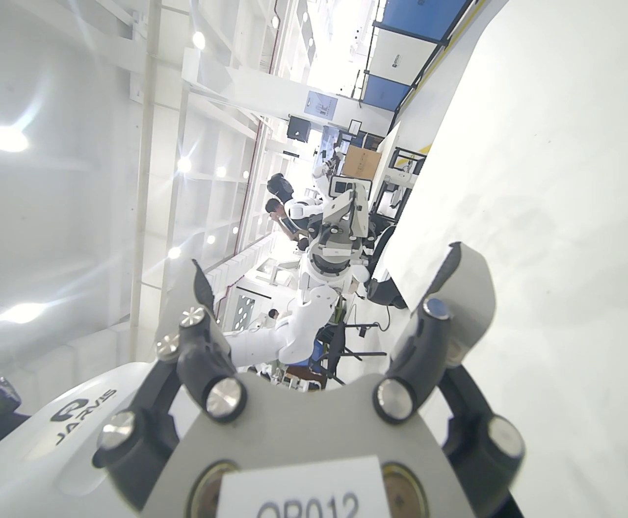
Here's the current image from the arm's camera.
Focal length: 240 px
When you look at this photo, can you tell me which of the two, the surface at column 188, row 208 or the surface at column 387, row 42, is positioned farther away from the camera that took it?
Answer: The surface at column 188, row 208.
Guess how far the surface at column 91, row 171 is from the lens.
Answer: 2.70 m.
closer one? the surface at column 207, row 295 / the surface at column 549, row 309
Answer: The surface at column 207, row 295.
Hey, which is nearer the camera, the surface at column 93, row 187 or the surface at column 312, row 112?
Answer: The surface at column 93, row 187.
